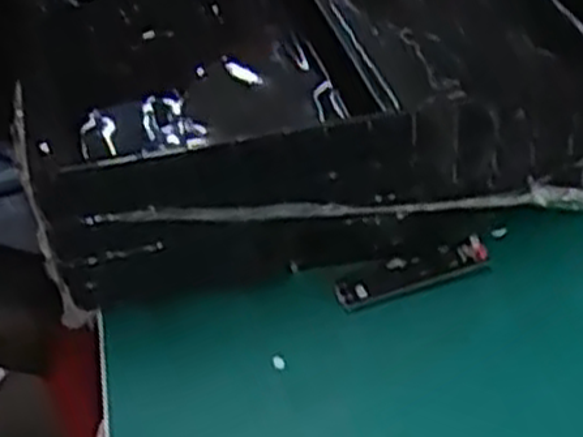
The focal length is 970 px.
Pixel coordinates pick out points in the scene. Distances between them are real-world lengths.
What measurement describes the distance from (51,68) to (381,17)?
46.5 cm

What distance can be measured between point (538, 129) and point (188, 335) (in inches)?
9.00

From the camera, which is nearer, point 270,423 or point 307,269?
point 270,423

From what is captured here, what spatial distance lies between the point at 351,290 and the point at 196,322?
3.46 inches

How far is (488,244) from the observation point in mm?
571

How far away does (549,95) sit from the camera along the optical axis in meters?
0.54

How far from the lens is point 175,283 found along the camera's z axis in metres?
0.56

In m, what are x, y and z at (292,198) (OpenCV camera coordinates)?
(0.001, -0.011, 0.527)

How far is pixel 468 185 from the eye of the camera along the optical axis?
0.56 meters

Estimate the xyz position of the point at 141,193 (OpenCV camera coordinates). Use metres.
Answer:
(-0.079, -0.013, 0.521)

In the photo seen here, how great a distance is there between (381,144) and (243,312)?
123mm

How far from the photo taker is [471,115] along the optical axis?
0.53 meters

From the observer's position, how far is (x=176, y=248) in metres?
0.53

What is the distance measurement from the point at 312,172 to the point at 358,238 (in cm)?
6.2

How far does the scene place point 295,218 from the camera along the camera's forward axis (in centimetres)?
53.7

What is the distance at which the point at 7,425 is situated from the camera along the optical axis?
4.447ft

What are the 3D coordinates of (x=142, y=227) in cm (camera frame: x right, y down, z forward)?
(-7.8, 0.5, 51.7)

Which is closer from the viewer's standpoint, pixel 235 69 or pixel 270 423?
pixel 270 423

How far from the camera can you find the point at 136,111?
1.914 ft

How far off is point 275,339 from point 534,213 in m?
0.18
